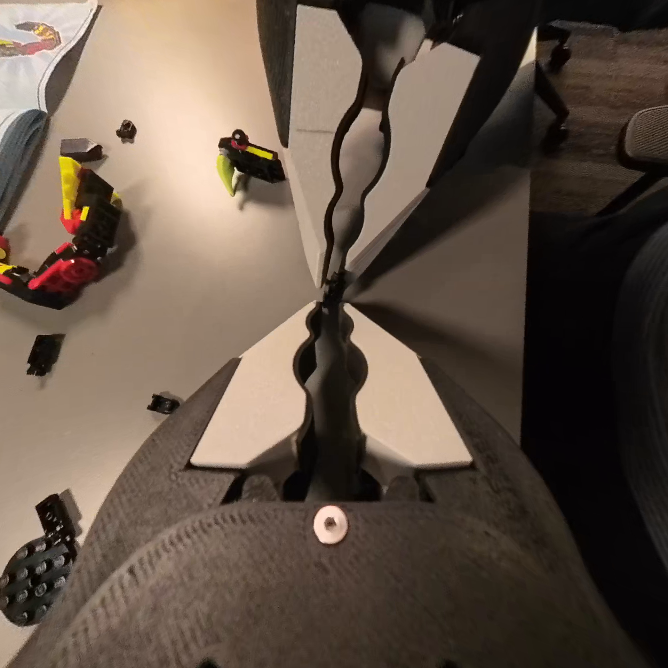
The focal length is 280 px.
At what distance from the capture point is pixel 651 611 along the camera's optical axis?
15.2 cm

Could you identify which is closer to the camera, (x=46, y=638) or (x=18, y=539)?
(x=46, y=638)

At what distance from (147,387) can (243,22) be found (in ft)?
0.967

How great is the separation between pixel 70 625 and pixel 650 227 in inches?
13.69

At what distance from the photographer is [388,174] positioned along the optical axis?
4.48 inches

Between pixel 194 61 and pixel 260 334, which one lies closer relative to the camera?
pixel 260 334

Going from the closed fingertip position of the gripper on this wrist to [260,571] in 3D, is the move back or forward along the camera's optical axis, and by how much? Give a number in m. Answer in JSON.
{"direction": "back", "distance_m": 0.107}

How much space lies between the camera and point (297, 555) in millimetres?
46

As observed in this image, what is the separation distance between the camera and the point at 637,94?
1.038 meters

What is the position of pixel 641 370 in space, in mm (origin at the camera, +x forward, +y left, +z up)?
(165, -181, -21)

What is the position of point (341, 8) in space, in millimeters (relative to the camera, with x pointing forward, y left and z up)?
(96, -3, 111)

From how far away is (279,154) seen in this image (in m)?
0.189

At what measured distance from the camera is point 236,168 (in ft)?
0.587

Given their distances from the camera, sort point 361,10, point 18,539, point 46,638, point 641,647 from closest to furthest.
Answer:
1. point 46,638
2. point 361,10
3. point 18,539
4. point 641,647

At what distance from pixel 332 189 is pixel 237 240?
7.8cm

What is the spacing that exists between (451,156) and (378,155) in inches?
3.58

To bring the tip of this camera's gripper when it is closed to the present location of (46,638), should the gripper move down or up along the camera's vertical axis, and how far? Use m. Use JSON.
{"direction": "down", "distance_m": 0.059}

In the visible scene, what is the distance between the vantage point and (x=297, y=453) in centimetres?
6.9

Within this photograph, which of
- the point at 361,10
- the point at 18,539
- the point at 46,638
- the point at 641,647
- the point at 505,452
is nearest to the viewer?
the point at 46,638

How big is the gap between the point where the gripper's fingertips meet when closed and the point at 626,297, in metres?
0.199

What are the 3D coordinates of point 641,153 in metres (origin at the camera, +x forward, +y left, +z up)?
(0.271, -0.298, 0.175)

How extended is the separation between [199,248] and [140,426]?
104 millimetres

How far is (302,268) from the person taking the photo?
163 millimetres

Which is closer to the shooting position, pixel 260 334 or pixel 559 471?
pixel 260 334

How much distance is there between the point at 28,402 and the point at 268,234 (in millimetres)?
157

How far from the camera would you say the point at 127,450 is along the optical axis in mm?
139

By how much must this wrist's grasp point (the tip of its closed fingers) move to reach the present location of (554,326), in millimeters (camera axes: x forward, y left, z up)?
(63, -169, -10)
